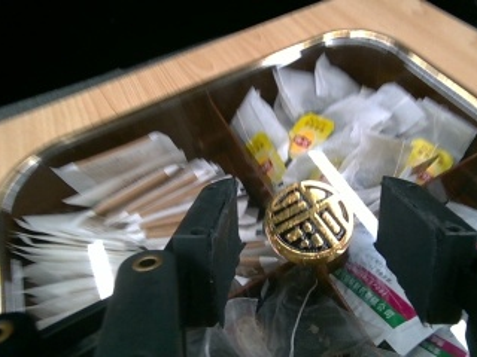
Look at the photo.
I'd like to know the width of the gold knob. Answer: Close to 3.7 centimetres.
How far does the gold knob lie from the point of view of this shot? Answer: Somewhere near 13.9 centimetres.
